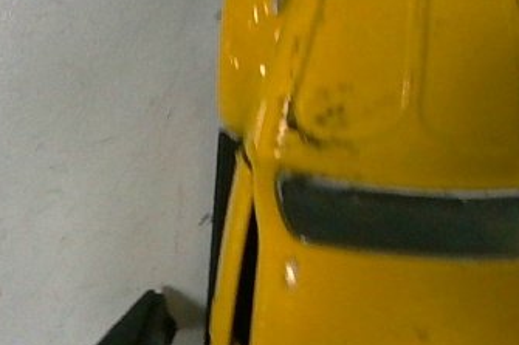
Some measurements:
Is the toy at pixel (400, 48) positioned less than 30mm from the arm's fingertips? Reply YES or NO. NO
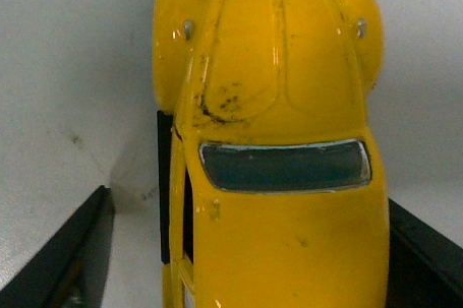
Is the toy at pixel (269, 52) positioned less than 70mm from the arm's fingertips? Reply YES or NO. YES
